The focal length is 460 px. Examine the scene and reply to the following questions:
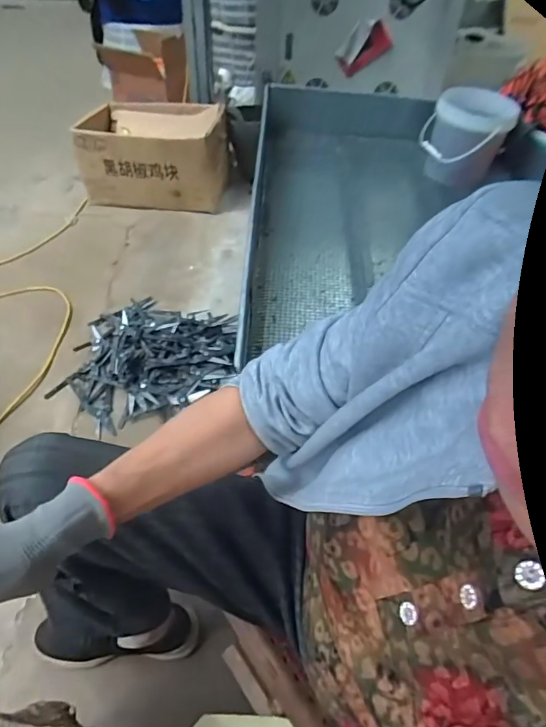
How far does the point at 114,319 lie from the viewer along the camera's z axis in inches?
47.60

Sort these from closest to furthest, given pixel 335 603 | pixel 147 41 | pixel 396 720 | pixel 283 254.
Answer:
pixel 396 720
pixel 335 603
pixel 283 254
pixel 147 41

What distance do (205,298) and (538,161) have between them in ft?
3.97

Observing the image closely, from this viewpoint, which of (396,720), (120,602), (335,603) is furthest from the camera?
(120,602)

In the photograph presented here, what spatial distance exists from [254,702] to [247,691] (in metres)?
0.02

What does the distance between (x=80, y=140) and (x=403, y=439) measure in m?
1.58

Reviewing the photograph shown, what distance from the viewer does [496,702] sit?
0.23 metres

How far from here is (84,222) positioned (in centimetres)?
154.2

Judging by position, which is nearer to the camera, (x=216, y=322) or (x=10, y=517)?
(x=10, y=517)

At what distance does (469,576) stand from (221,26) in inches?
95.62

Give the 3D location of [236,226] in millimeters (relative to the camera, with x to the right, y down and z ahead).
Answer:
(-123, -469, 1586)

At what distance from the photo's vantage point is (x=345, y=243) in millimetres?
1330

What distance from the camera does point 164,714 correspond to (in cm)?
70.2

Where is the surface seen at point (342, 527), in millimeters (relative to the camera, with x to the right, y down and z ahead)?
(47, 110, 313)

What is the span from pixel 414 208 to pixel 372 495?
1.29 m

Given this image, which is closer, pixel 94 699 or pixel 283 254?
pixel 94 699

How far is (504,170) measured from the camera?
5.003 feet

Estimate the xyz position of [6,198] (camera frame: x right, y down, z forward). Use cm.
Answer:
(-100.3, -62.2, 174.6)

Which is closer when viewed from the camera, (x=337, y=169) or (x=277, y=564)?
(x=277, y=564)

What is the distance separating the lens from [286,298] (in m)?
1.11

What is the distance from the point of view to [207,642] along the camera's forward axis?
0.77 m

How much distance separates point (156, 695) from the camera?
715 millimetres

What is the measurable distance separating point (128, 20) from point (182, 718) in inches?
106.20
